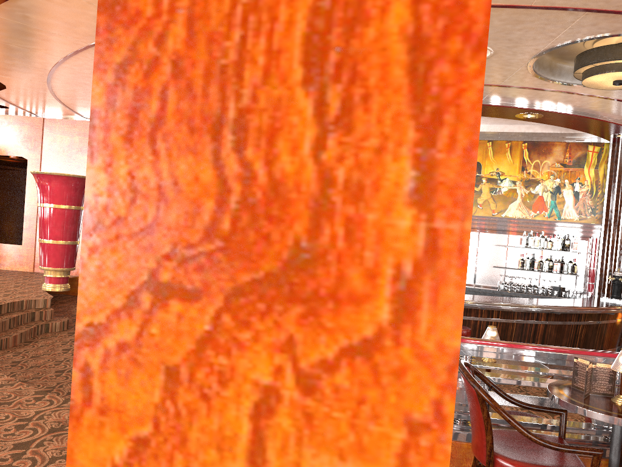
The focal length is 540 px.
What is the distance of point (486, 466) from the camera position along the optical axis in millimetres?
2469

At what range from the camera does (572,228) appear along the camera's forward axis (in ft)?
29.3

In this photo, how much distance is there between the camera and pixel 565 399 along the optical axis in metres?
2.51

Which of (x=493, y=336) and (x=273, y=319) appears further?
(x=493, y=336)

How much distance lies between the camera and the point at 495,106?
22.8 ft

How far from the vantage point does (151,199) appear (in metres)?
0.48

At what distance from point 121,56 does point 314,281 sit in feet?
0.87

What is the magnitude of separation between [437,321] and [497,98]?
698 centimetres

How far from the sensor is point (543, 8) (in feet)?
13.4

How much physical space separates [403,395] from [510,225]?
9442 millimetres

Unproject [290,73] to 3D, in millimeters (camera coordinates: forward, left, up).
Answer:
(448, 17, 139)

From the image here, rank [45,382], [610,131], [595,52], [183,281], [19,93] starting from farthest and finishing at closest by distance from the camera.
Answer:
[19,93]
[610,131]
[45,382]
[595,52]
[183,281]

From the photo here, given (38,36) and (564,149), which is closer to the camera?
(38,36)

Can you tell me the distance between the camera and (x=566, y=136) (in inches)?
351

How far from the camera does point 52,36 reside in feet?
18.8

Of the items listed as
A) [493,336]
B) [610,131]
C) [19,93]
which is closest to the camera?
[493,336]

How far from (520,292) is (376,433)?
9.41 metres

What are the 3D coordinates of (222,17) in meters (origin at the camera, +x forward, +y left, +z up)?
(0.46, 0.08, 0.19)

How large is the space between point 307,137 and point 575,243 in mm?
9487

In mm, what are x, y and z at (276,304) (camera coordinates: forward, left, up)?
(453, 29, -54)

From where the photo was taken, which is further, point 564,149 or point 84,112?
point 84,112

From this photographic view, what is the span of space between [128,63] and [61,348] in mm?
7226

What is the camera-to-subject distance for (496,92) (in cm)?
650
